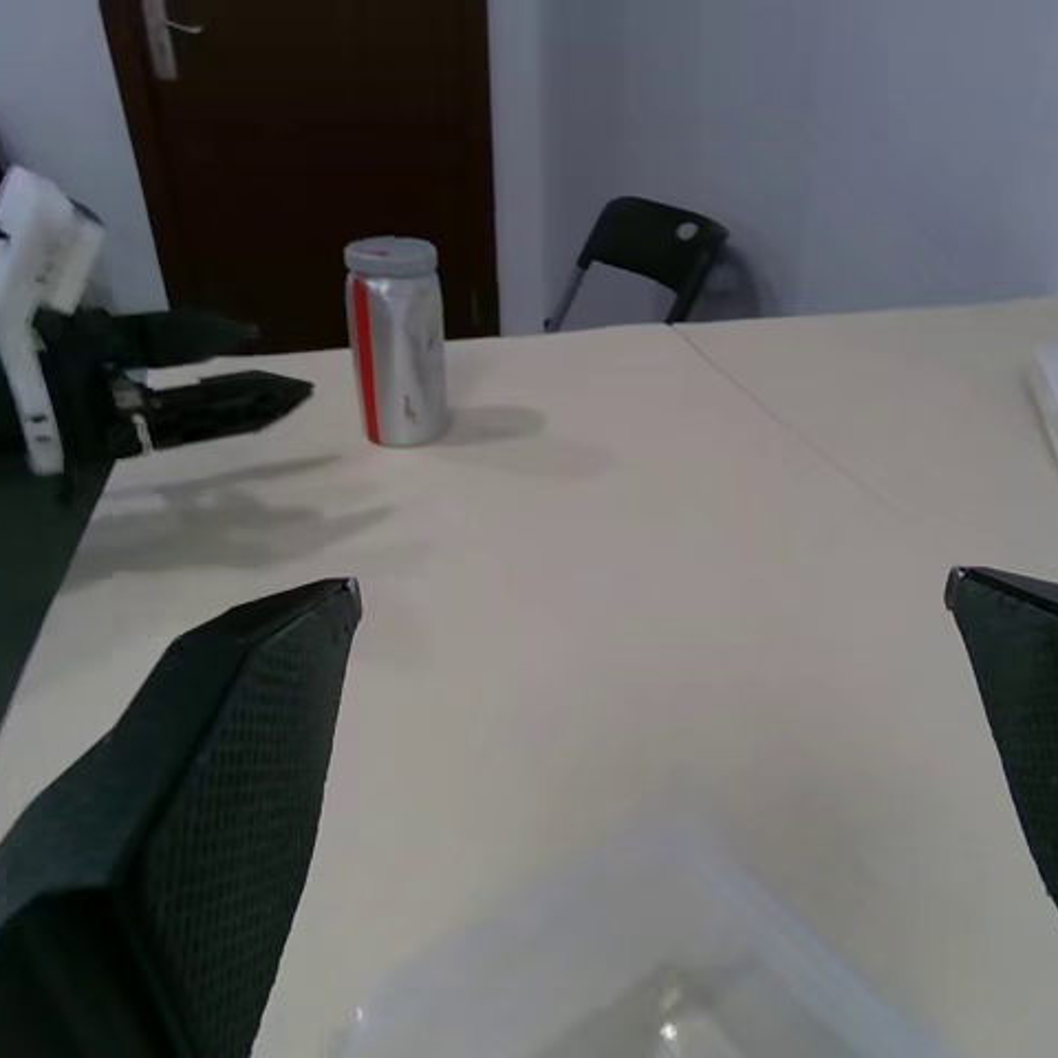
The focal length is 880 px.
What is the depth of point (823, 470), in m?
0.520
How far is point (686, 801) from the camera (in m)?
0.291
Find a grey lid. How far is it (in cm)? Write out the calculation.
Position in the image: (382, 258)
Opposite edges: (344, 256), (437, 256)
Size in pixels = 437 - 344 = 93 px
Physical size ≈ 5.0 cm
Depth = focal length × physical size / size in pixels = 880 × 5.0 / 93 = 47.3 cm
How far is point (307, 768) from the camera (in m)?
0.083
